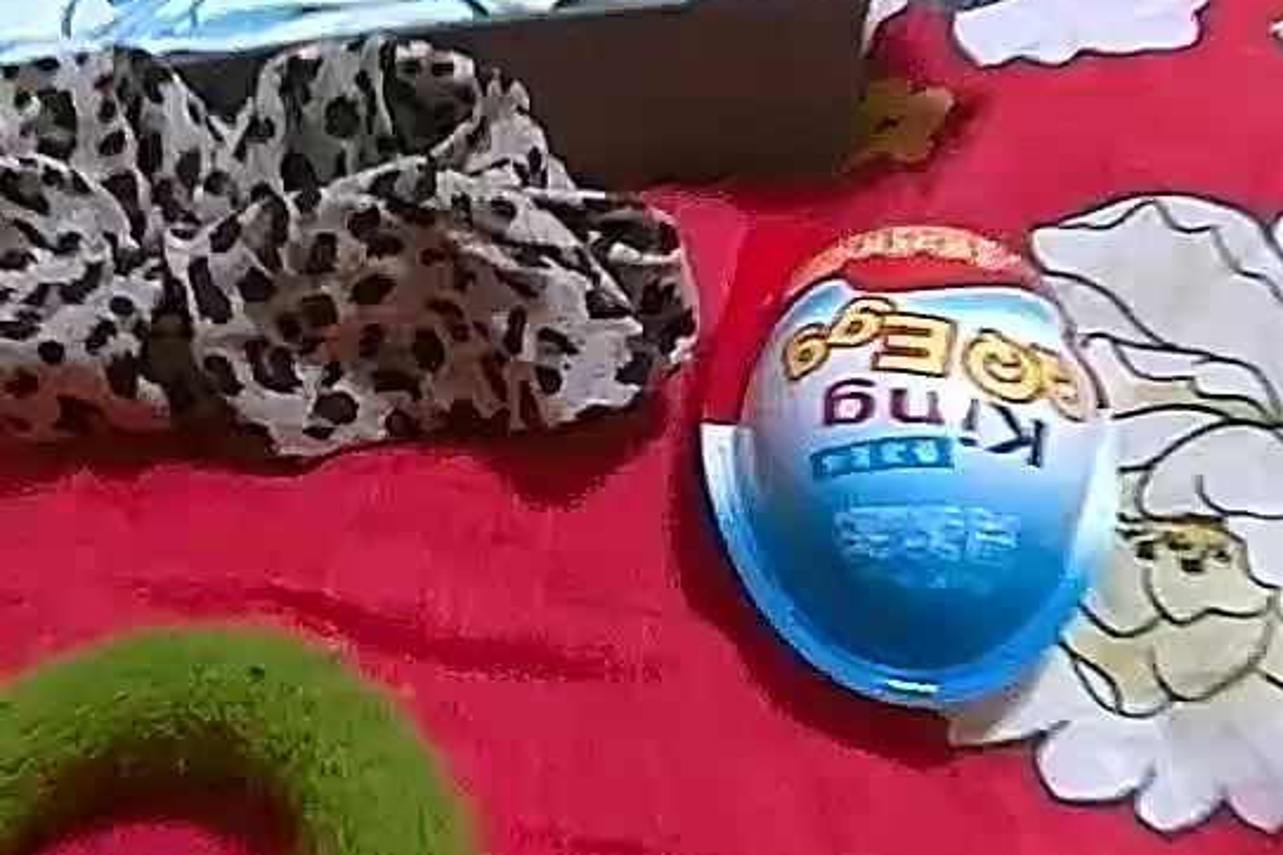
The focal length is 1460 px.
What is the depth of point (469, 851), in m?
0.14
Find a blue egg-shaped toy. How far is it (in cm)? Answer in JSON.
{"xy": [913, 490], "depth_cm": 15.8}
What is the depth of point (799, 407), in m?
0.17
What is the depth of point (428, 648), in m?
0.18
